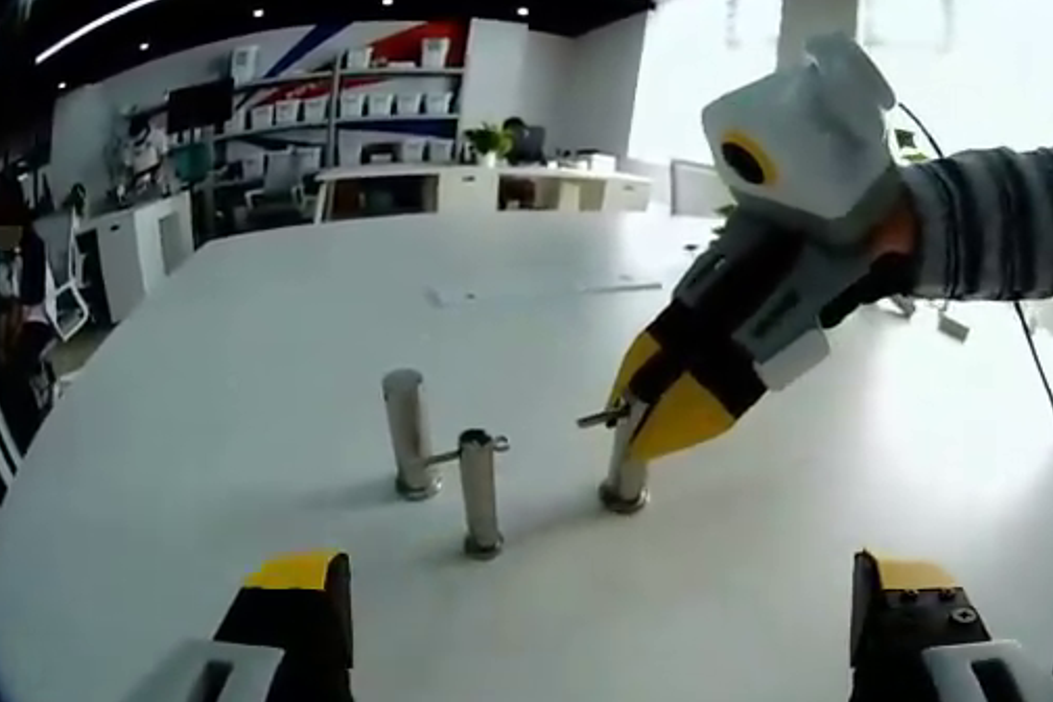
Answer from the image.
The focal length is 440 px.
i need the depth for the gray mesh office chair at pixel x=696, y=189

About 161.1 centimetres.

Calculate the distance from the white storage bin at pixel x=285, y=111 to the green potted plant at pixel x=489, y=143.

About 269.7 centimetres.

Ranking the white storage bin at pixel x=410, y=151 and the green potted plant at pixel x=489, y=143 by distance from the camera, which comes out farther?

The white storage bin.

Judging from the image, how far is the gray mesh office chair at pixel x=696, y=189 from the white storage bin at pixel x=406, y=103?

About 389.9 centimetres.

